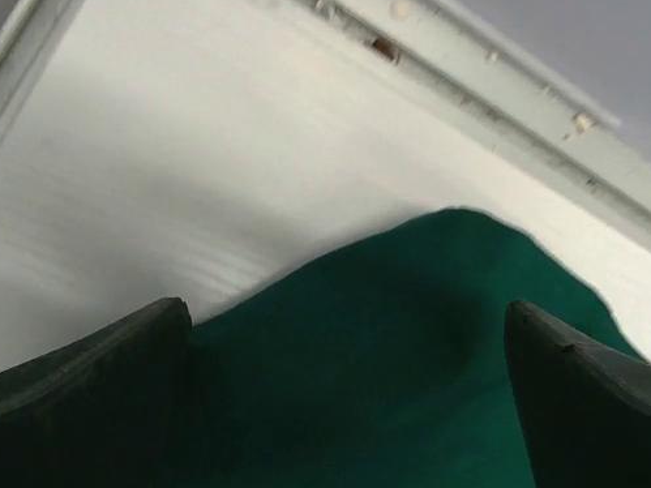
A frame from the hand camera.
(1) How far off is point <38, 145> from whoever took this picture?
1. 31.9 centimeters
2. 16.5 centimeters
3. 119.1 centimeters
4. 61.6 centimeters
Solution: 2
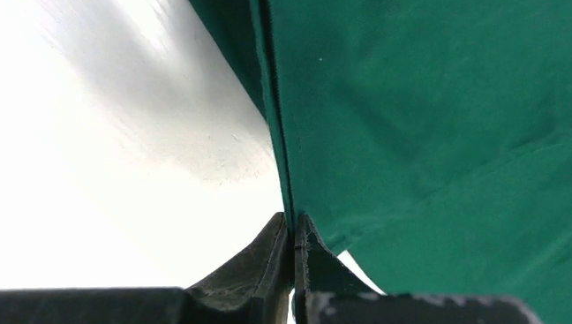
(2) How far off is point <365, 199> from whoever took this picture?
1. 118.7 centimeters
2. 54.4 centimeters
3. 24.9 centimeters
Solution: 3
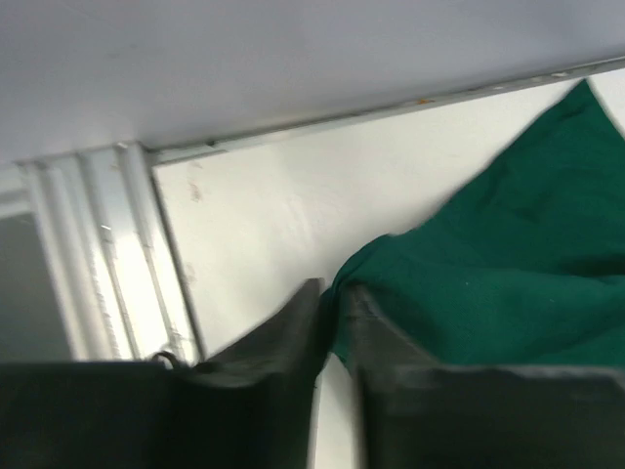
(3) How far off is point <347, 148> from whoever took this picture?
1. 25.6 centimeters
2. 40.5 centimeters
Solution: 2
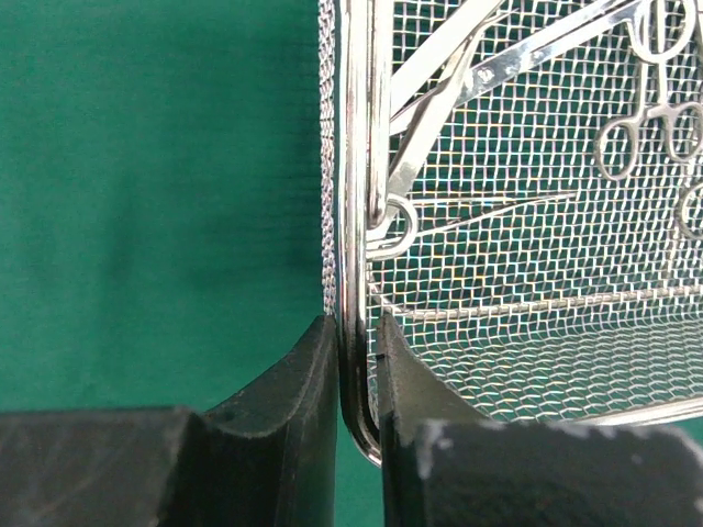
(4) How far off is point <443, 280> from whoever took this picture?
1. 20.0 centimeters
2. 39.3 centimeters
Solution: 1
